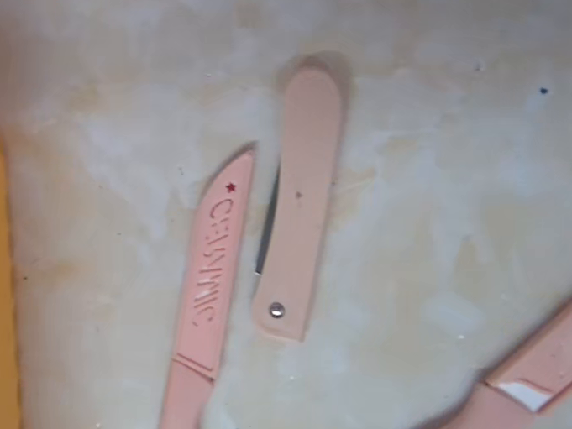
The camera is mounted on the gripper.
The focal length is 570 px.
The estimated depth of point x=148, y=376 from the camera is 238 mm.
The distance from the camera to point x=139, y=208 is 239 mm.
The camera is separated from point x=435, y=352 by 245 mm.
